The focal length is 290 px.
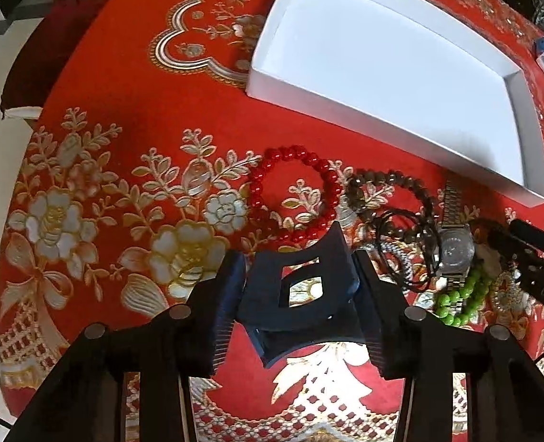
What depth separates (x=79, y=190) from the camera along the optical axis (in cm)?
16.9

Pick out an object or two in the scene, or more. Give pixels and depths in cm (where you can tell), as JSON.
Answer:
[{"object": "red bead bracelet", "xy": [294, 193]}, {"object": "brown bead bracelet", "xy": [382, 187]}, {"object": "metal watch", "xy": [454, 244], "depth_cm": 19.1}]

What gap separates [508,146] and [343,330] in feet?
1.036

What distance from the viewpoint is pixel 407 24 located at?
0.260 metres

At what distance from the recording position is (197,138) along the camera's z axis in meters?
0.191

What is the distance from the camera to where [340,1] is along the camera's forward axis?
0.810 feet

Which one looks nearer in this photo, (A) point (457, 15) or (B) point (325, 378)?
(B) point (325, 378)

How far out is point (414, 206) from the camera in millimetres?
211

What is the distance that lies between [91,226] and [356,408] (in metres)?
0.217

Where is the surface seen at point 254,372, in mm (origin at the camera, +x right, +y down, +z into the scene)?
(-12, 96, 168)

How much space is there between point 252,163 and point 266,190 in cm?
2.1

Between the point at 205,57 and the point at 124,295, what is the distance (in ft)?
0.607

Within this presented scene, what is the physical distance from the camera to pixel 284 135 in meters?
0.203

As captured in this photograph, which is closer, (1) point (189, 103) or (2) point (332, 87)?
(1) point (189, 103)

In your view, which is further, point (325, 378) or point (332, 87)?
point (332, 87)

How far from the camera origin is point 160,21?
205 mm

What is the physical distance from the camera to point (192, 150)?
0.189 m

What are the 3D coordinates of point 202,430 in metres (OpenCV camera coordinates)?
(-0.048, 0.139, 0.153)
